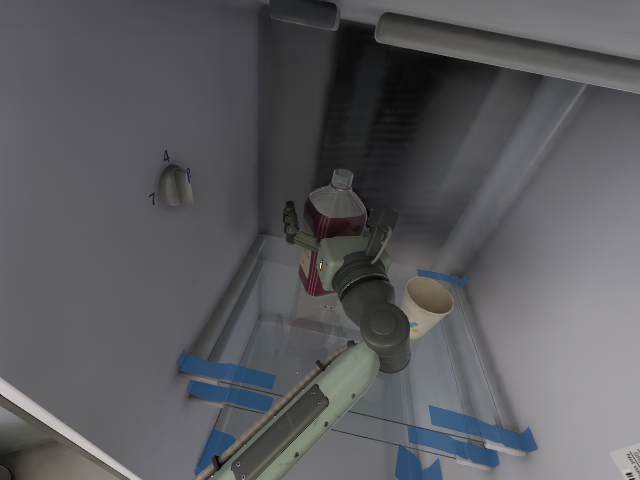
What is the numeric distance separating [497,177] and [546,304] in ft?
0.74

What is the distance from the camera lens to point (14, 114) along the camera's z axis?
0.12m

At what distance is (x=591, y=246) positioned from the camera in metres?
0.31

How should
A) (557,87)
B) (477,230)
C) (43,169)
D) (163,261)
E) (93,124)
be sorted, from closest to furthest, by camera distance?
1. (43,169)
2. (93,124)
3. (163,261)
4. (557,87)
5. (477,230)

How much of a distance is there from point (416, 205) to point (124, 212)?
45.3cm

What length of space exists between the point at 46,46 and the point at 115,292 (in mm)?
163

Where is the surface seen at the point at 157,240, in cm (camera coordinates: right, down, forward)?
(-15.6, 0.0, 24.9)

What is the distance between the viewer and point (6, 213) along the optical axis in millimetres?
129

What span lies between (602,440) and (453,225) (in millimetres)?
343

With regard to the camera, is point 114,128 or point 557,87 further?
point 557,87

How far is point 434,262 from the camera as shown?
59.4 centimetres

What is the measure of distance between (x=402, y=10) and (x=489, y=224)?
0.46 metres

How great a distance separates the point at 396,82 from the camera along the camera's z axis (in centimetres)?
38.5

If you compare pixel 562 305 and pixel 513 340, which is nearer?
pixel 562 305

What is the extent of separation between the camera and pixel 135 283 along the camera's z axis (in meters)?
0.23

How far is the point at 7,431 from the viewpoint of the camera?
3.268 ft

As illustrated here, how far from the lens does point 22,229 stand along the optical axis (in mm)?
137

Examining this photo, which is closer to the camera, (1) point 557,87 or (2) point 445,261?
(1) point 557,87

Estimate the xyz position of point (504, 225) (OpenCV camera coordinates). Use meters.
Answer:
(0.338, -0.027, 0.475)

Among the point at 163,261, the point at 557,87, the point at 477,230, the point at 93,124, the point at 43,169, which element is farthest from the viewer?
the point at 477,230

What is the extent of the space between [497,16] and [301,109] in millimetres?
357

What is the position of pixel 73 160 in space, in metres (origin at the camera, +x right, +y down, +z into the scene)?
(-0.147, -0.048, 0.155)

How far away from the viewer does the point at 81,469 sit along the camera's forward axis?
1089 mm
